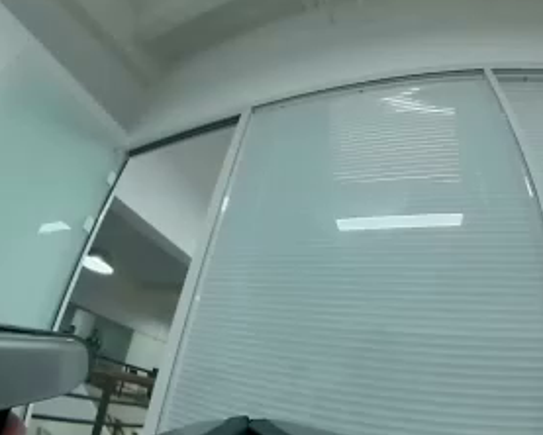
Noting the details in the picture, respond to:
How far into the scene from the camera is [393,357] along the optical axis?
65.1cm

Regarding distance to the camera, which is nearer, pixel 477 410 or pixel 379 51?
pixel 477 410

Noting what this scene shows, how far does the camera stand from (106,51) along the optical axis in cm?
205.2

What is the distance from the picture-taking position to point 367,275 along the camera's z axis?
2.637 feet

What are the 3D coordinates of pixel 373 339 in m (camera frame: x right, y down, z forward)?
(0.265, 0.304, 0.694)

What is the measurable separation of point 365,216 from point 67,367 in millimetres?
905

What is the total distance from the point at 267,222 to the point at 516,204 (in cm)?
79.2

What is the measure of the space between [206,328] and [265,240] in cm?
36.0

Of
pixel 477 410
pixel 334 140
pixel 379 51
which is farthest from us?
pixel 379 51

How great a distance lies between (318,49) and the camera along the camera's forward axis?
5.492 ft

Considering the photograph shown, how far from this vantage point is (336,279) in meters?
0.834

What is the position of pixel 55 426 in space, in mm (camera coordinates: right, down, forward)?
(-1539, 1442, 1456)

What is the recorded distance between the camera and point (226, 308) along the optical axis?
91.6cm

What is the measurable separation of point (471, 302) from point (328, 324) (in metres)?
0.376

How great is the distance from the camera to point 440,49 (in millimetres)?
1280

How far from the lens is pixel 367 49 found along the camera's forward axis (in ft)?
4.874

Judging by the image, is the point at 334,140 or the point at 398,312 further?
the point at 334,140

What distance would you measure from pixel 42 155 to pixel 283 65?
1460mm

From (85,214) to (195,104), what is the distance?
38.89 inches

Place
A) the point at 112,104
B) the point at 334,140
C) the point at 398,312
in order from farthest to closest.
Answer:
the point at 112,104, the point at 334,140, the point at 398,312

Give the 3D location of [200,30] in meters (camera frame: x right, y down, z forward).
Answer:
(-0.579, -1.644, 2.380)

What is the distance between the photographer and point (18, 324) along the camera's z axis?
3.725ft

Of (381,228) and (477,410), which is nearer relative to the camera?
(477,410)
